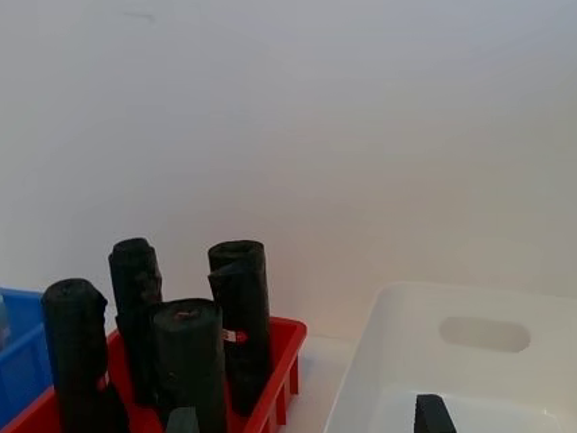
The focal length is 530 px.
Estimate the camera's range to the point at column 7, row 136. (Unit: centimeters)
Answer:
Its depth is about 65.6 cm.
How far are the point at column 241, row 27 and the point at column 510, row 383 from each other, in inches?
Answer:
About 16.8 in, straight-line.
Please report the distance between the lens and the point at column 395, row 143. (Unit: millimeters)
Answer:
The camera is 529 mm from the point at column 395, row 143.
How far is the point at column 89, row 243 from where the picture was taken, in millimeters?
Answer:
Estimated at 675 mm.
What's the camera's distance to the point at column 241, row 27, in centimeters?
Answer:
Its depth is about 53.8 cm.
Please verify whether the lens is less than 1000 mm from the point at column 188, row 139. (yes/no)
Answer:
yes
